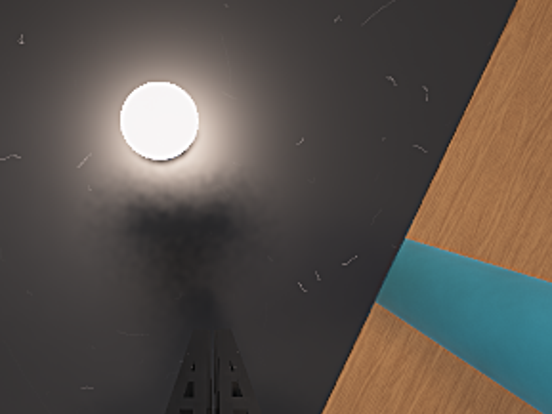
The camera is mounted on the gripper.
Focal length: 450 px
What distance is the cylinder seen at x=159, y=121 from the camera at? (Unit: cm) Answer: about 22.4 centimetres
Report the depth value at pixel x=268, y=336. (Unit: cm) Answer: about 27.5 centimetres
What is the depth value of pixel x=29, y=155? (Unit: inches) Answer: about 9.2 inches
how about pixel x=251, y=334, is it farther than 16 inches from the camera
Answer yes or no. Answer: no
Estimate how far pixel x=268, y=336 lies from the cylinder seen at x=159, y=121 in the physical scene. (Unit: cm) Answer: about 14.1 centimetres
